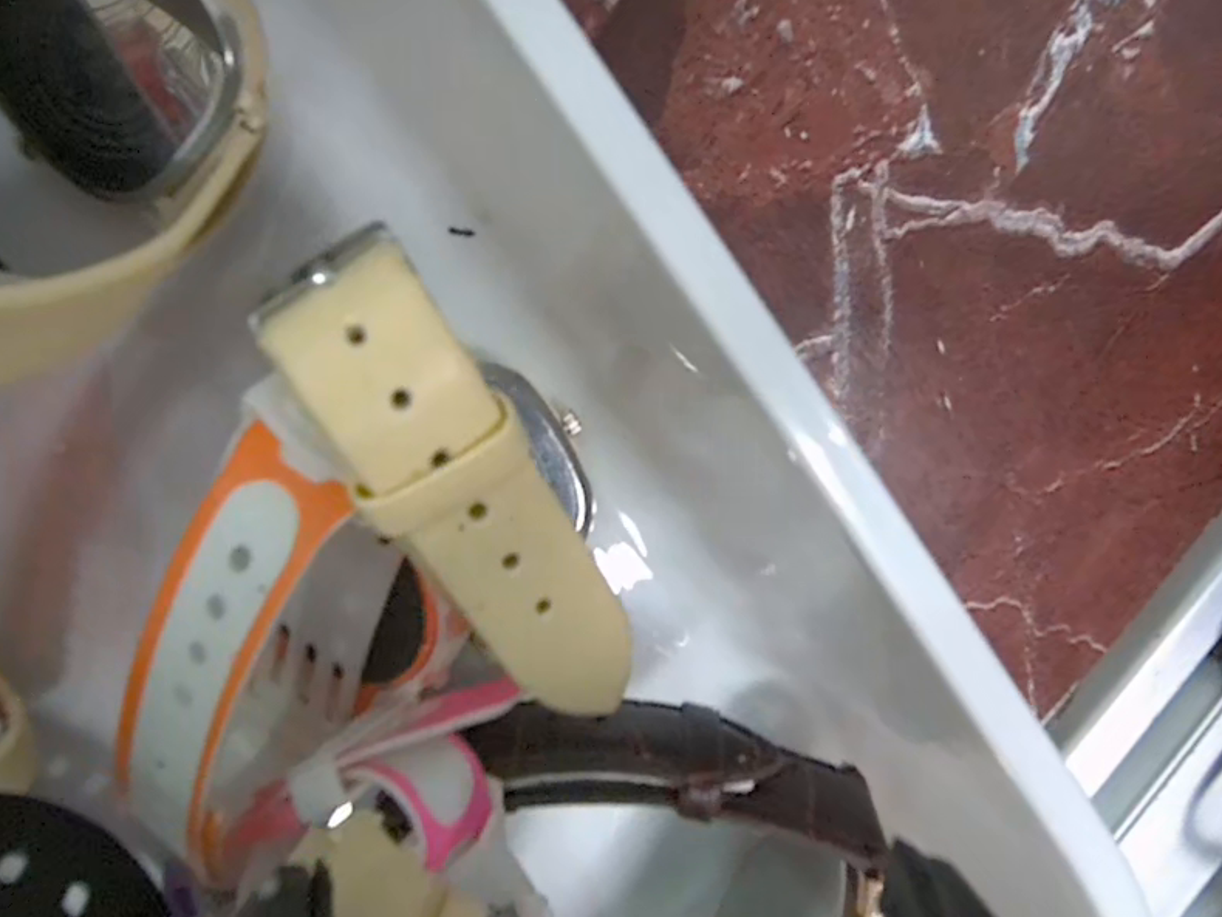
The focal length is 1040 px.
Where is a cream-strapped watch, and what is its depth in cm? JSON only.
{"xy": [429, 447], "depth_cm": 9.8}
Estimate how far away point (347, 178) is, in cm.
15.0
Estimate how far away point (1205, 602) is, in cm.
19.3
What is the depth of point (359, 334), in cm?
9.5
